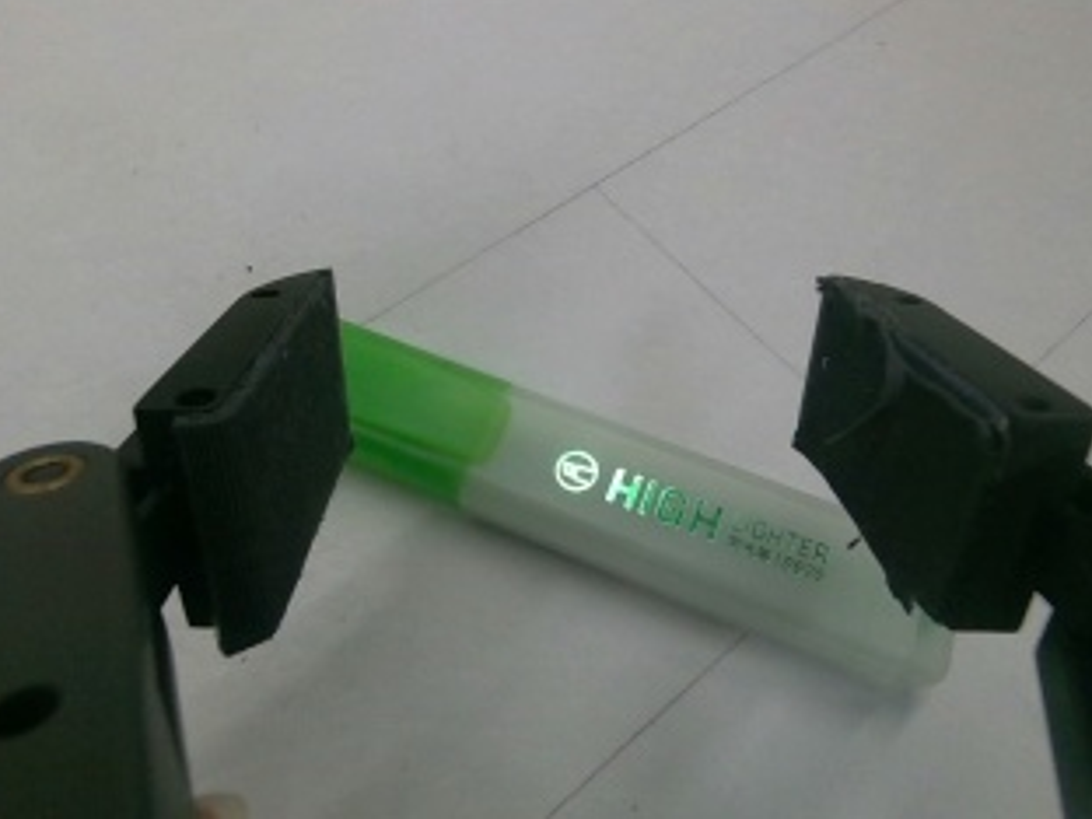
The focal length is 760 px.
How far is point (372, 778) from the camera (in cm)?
11.8
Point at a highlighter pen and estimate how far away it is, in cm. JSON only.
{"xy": [670, 519], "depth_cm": 12.3}
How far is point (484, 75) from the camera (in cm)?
19.4
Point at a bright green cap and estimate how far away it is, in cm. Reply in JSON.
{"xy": [428, 407], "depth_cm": 13.3}
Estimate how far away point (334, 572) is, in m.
0.133
